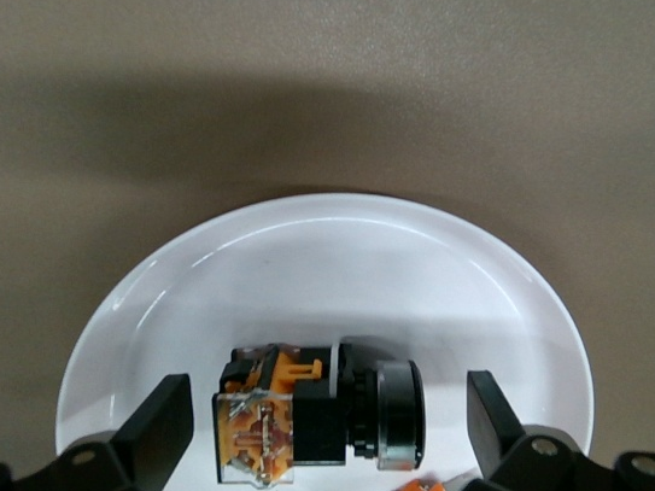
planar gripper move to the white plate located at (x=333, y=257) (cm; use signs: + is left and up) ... (0, 4)
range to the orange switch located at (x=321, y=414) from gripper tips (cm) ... 2
